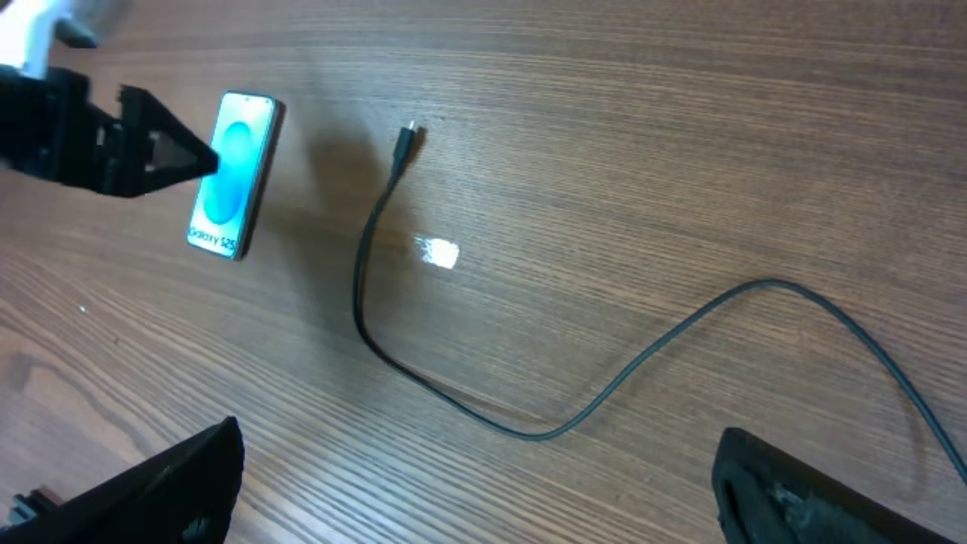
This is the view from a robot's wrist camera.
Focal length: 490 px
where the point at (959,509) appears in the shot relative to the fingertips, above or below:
below
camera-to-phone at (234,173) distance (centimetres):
42.9
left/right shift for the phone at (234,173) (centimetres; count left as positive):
21.7
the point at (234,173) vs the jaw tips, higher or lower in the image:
higher
